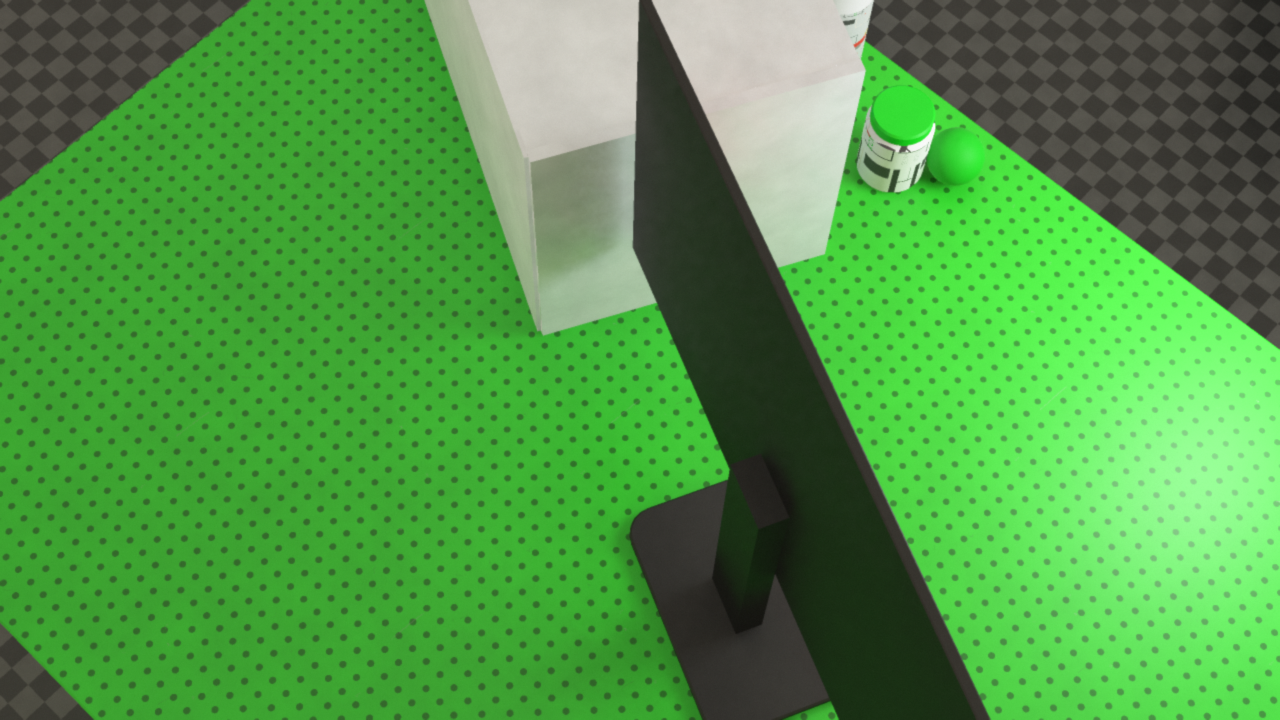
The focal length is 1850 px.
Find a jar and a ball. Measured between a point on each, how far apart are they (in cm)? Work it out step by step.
Jar: pixel (896, 138), depth: about 173.2 cm
Ball: pixel (955, 156), depth: about 178.0 cm
Gap in the image plane: about 6.4 cm
Depth gap = 178.0 - 173.2 = 4.8 cm
Distance = sqrt(gap in the image plane^2 + depth gap^2) = sqrt(6.4^2 + 4.8^2) = 8.0 cm
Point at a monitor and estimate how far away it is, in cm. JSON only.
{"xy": [787, 474], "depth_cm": 134.5}
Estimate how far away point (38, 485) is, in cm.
167.8
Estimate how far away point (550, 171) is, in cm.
148.8
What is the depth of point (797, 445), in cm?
128.6
